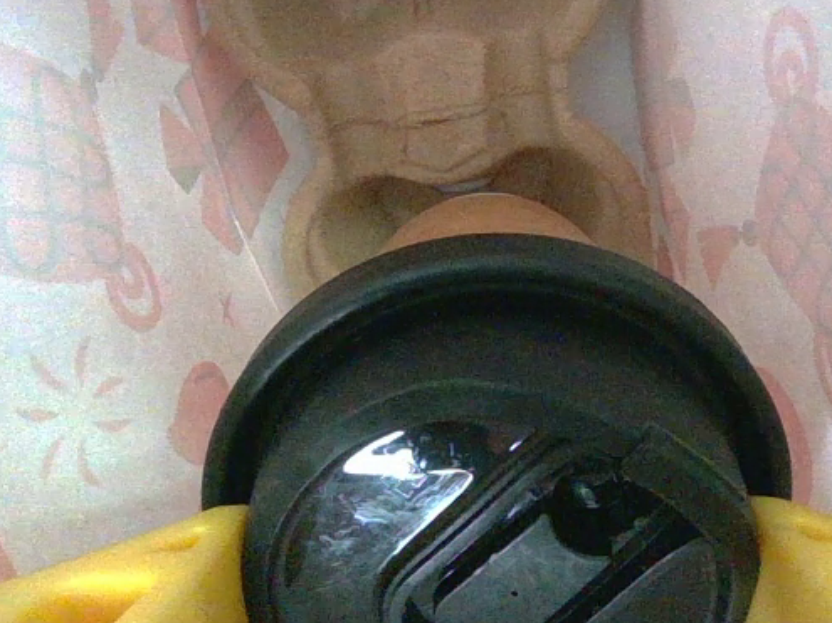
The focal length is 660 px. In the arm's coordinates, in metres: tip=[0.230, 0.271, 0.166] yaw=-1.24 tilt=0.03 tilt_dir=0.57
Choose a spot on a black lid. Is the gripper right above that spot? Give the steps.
Black lid: at (500, 444)
Where the gripper would land: (497, 541)
Offset right in the picture ≈ 0.001 m
Offset up in the picture ≈ 0.023 m
Picture right, in the arm's axes = (cos(yaw), sin(yaw)) = (cos(-1.24), sin(-1.24)) = (0.325, -0.946)
Picture up, in the arm's axes = (-sin(yaw), cos(yaw)) = (0.946, 0.325)
Move = offset right × picture right + offset up × picture up = 0.001 × (0.325, -0.946) + 0.023 × (0.946, 0.325) = (0.022, 0.007) m
Goal = tip + move = (0.230, 0.271) + (0.022, 0.007) = (0.252, 0.278) m
Length of the move = √(0.022² + 0.007²) = 0.023 m
Lined up (within 0.02 m)? 0.023 ≥ 0.02, so no
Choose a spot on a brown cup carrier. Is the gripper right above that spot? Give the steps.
Brown cup carrier: at (377, 64)
Where the gripper would land: (497, 541)
Offset right in the picture ≈ -0.031 m
Offset up in the picture ≈ 0.056 m
Picture right, in the arm's axes = (cos(yaw), sin(yaw)) = (cos(-1.24), sin(-1.24)) = (0.325, -0.946)
Picture up, in the arm's axes = (-sin(yaw), cos(yaw)) = (0.946, 0.325)
Move = offset right × picture right + offset up × picture up = -0.031 × (0.325, -0.946) + 0.056 × (0.946, 0.325) = (0.043, 0.048) m
Goal = tip + move = (0.230, 0.271) + (0.043, 0.048) = (0.273, 0.319) m
Length of the move = √(0.043² + 0.048²) = 0.064 m
Lined up (within 0.02 m)? 0.064 ≥ 0.02, so no
